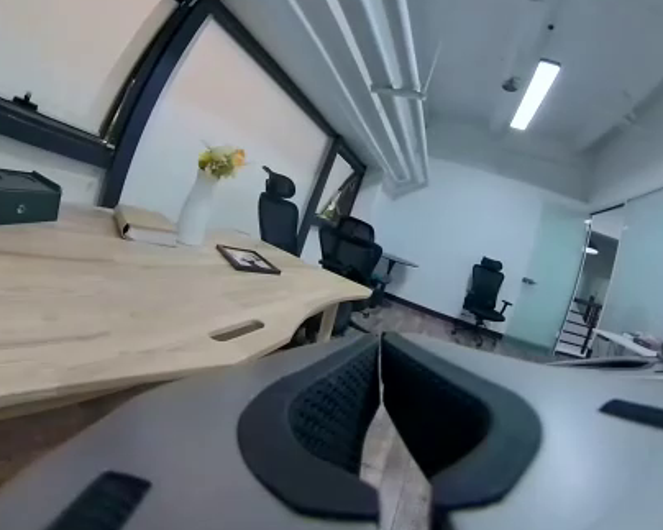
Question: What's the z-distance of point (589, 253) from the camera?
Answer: 270 cm

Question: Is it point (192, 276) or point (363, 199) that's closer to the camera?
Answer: point (192, 276)

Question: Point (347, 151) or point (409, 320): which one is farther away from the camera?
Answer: point (409, 320)

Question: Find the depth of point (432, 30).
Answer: 171 cm

